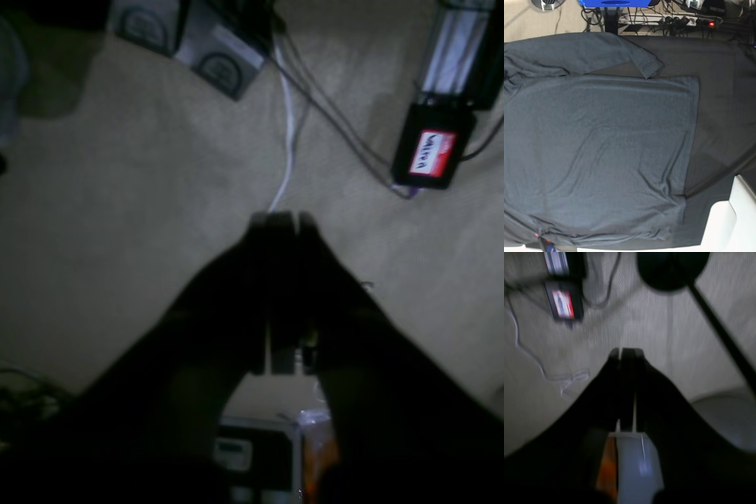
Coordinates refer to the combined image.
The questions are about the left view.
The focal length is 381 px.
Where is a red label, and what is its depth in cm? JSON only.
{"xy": [434, 152], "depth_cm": 57.8}
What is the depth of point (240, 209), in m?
0.682
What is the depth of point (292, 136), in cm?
62.2
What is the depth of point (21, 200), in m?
0.716
